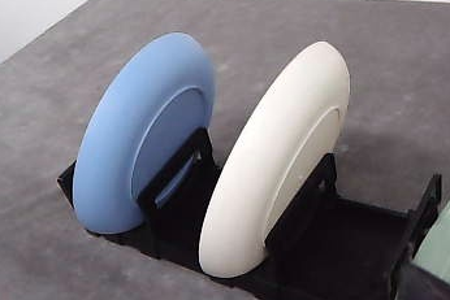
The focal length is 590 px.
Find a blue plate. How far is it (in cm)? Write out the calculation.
Pixel: (158, 100)
Edge pixels: (79, 220), (199, 46)
Span in the image = sqrt((199 - 79)^2 + (220 - 46)^2) = 211 px
Physical span ≈ 18.5 cm
Depth = focal length * physical span / span in the image = 590 * 18.5 / 211 = 51.7 cm
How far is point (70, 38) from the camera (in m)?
1.011
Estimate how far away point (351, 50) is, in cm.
73.4
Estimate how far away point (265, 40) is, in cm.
81.2
